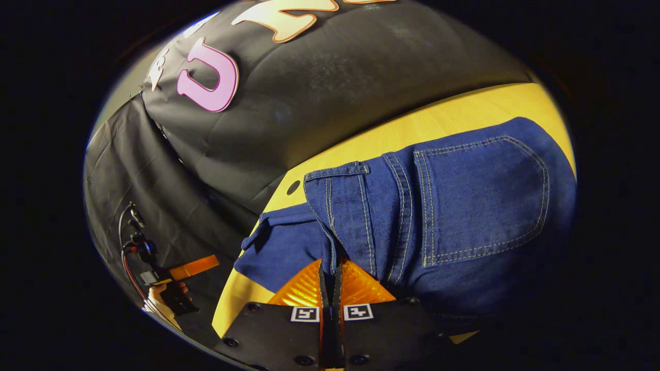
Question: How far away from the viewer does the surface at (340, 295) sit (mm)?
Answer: It's 79 mm away.

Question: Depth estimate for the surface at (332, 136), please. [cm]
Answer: It's 39 cm away.

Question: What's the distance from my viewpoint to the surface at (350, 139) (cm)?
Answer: It's 38 cm away.

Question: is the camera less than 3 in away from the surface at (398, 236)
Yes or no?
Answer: no

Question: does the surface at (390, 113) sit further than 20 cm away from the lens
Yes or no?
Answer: yes

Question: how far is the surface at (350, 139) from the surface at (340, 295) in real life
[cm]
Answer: Straight line: 37 cm.

